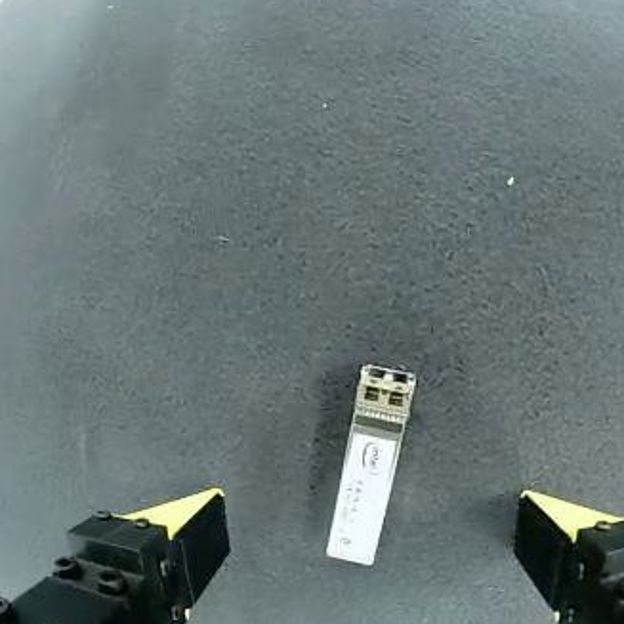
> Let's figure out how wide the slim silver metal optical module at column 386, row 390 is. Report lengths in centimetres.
Roughly 1.3 cm.
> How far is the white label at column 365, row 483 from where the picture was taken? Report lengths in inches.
Roughly 3.9 in.
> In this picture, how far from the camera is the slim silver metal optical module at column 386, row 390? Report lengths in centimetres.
Roughly 9.9 cm.
